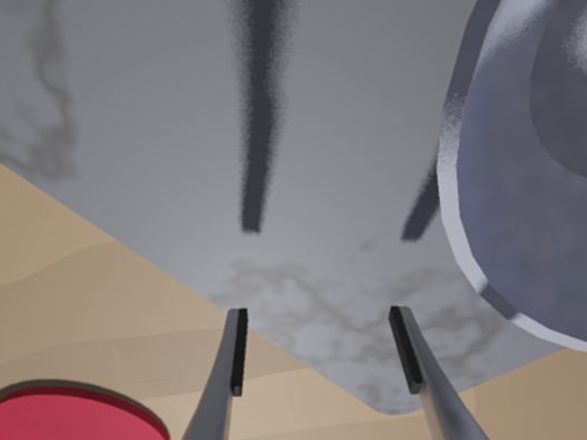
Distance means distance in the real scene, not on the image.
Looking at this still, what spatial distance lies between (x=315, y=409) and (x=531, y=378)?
0.090m

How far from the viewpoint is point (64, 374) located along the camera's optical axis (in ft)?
0.529

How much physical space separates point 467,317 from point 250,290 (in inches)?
3.00

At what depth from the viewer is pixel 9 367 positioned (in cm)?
15.9

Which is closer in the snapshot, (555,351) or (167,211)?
(167,211)

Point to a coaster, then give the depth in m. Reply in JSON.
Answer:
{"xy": [79, 433], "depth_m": 0.182}

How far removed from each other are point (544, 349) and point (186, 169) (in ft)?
0.472

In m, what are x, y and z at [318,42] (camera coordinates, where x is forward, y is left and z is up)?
(0.086, -0.006, 0.039)

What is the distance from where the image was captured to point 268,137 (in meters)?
0.099

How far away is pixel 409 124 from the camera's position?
0.319 feet

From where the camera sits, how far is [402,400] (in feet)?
0.551

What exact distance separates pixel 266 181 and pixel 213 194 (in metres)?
0.016

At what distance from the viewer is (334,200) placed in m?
0.110

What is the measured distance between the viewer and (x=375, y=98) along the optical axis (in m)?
0.094

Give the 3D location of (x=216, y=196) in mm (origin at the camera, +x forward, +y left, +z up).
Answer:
(110, 22, 7)

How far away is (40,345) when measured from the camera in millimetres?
150
